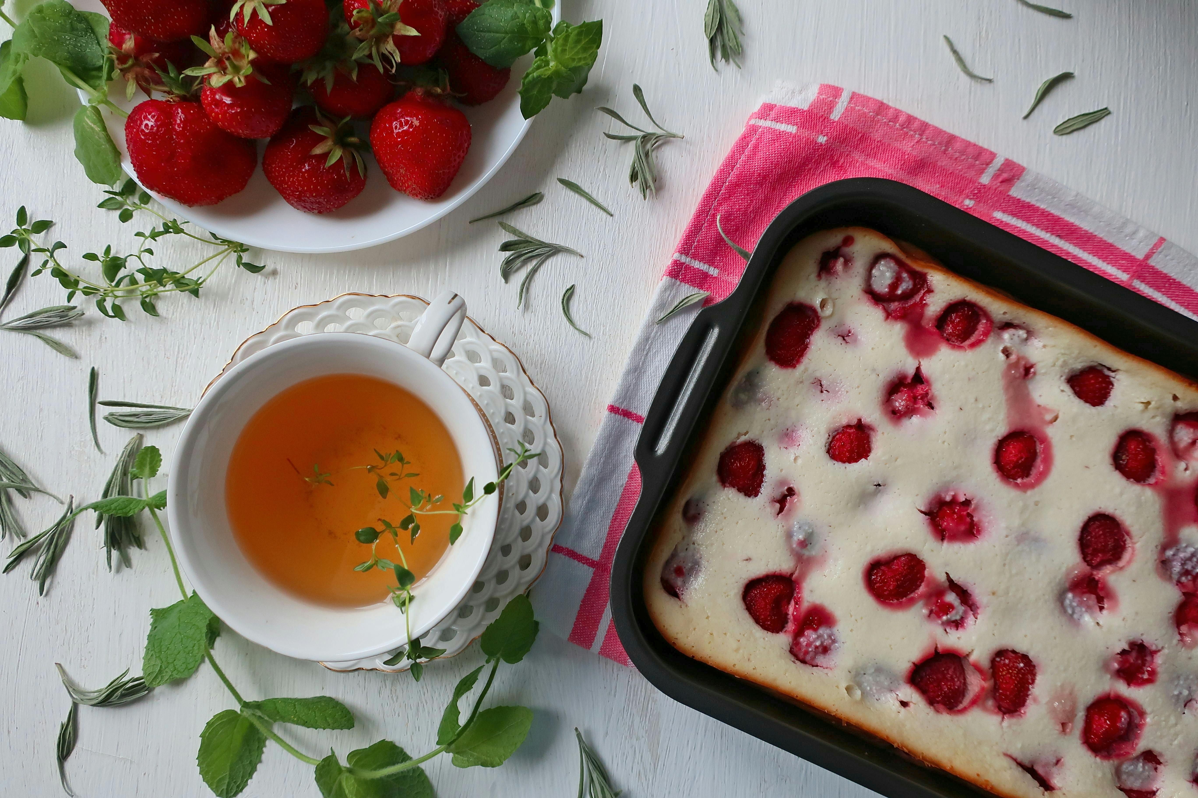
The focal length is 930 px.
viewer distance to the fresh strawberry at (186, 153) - 12.8 inches
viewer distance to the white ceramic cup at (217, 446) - 11.8 inches
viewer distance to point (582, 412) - 13.9 inches
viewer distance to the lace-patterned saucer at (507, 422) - 13.1 inches
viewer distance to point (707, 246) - 13.7 inches
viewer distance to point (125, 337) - 14.5 inches
